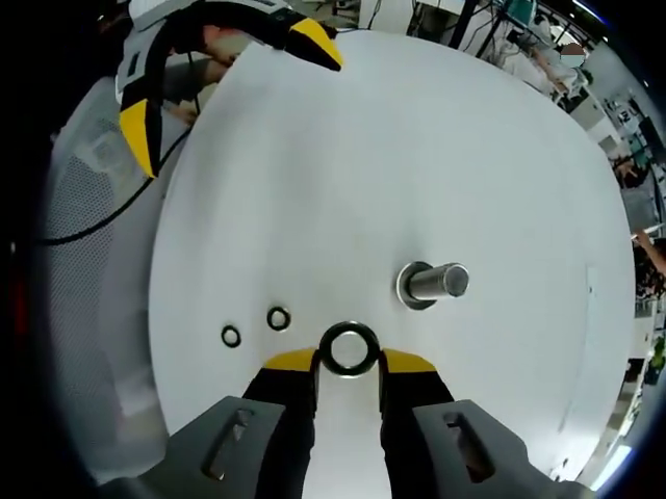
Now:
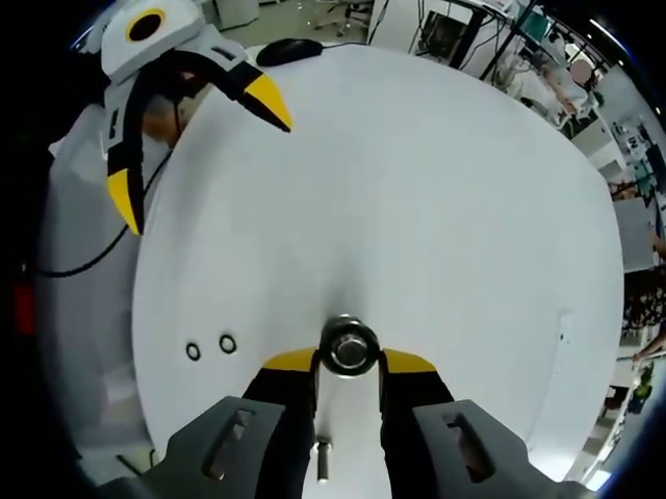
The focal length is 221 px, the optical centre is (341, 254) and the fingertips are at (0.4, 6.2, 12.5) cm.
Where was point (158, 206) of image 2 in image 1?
[178, 178]
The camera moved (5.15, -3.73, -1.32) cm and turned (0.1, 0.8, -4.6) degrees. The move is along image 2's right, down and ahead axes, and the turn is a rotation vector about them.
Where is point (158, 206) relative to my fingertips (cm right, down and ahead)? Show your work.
Match in image 1: (178, 178)
Lens distortion: too large to triangulate
Depth ≈ 19.0 cm
Right of the camera ≈ -21.5 cm
Down from the camera ≈ -5.7 cm
From the fingertips = (right, down, depth) − fingertips = (-21.5, -5.7, 19.0) − (0.4, 6.2, 12.5) = (-21.9, -11.9, 6.5) cm
Between the fingers? no
